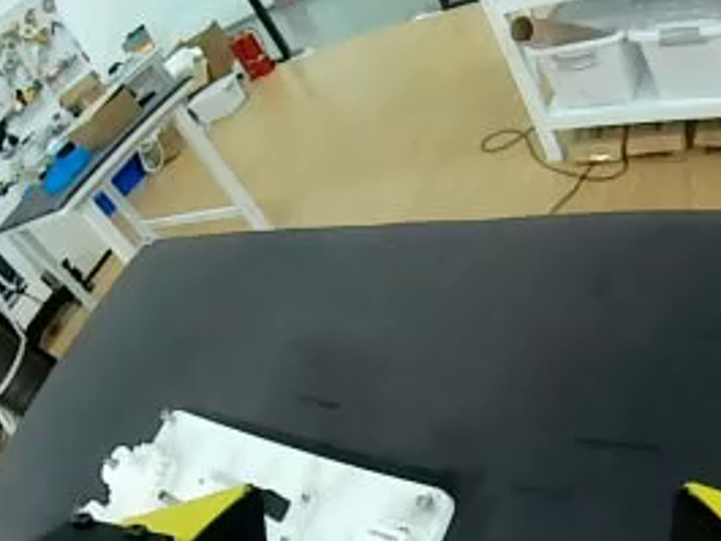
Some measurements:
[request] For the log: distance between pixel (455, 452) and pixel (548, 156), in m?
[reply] 1.493
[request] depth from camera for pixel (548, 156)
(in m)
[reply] 1.649
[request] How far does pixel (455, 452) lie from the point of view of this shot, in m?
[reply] 0.318
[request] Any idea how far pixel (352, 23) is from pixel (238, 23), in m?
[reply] 0.878
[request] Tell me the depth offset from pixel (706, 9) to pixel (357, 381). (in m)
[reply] -0.753
